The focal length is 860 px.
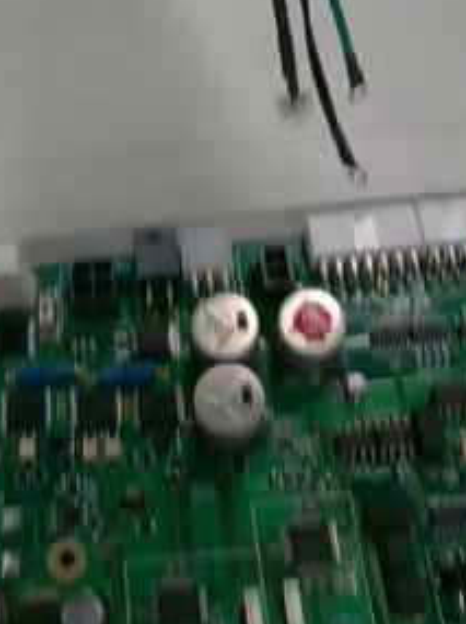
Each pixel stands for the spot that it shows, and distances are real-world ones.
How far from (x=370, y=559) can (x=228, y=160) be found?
25.7 centimetres

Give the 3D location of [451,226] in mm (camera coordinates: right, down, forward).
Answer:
(61, -24, 244)

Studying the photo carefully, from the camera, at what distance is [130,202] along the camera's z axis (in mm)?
424

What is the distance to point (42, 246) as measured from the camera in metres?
0.248

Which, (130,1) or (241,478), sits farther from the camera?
(130,1)

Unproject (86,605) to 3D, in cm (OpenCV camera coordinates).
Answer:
(-3.4, 6.7, 20.5)

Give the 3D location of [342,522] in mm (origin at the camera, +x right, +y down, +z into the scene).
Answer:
(26, 51, 221)

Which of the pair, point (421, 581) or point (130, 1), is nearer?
point (421, 581)

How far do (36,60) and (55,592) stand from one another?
33.2cm

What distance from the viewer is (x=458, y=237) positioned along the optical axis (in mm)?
244

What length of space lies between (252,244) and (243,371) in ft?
0.133

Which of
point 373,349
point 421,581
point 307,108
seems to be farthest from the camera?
point 307,108

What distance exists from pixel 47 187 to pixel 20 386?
0.704 ft

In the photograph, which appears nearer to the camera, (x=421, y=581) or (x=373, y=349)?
(x=421, y=581)

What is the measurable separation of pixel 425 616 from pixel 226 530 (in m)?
0.050

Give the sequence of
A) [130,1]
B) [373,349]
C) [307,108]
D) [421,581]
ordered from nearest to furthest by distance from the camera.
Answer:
[421,581]
[373,349]
[307,108]
[130,1]

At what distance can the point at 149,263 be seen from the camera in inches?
9.27

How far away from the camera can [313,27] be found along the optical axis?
47.4cm

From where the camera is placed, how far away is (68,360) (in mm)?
237

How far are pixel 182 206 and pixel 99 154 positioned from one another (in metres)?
0.055

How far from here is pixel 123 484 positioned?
8.85 inches

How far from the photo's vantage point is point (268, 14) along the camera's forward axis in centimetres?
47.7

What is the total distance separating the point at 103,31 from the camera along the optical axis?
18.62 inches
